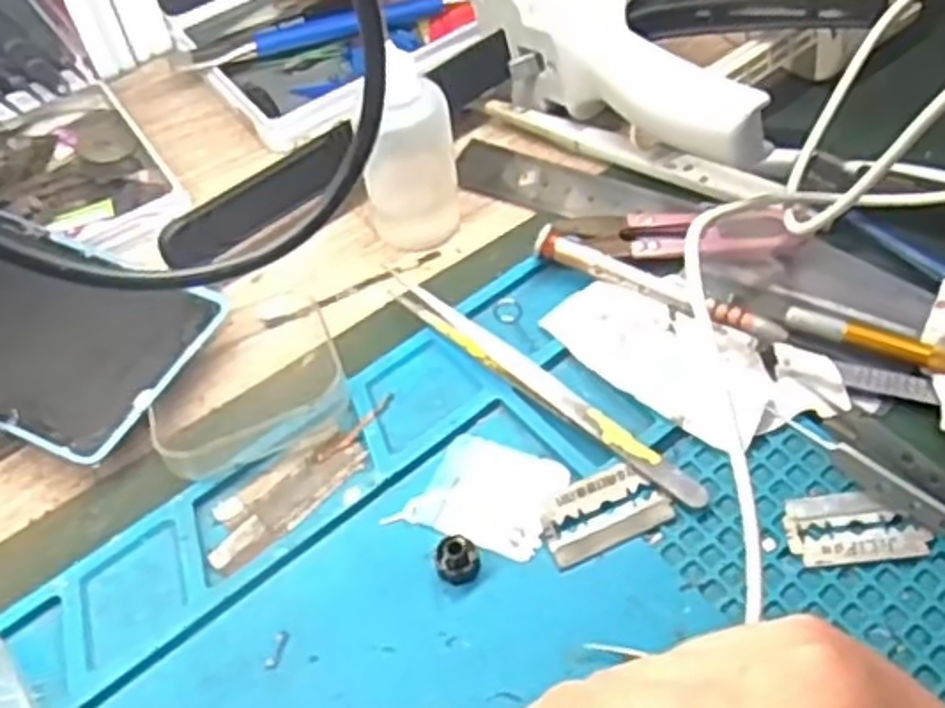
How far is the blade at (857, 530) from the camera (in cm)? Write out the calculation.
Endpoints: (788, 548), (932, 534)
Real span: about 4.4 cm
Span in pixels = sqrt((932 - 788)^2 + (548 - 534)^2) = 145 px
Focal length: about 1000 px
Distance = focal length * real span / span in pixels = 1000 * 4.4 / 145 = 30.3 cm
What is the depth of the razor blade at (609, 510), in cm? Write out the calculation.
Endpoints: (548, 551), (668, 497)
Real span: about 4.0 cm
Span in pixels = sqrt((668 - 548)^2 + (551 - 497)^2) = 132 px
Distance = focal length * real span / span in pixels = 1000 * 4.0 / 132 = 30.3 cm
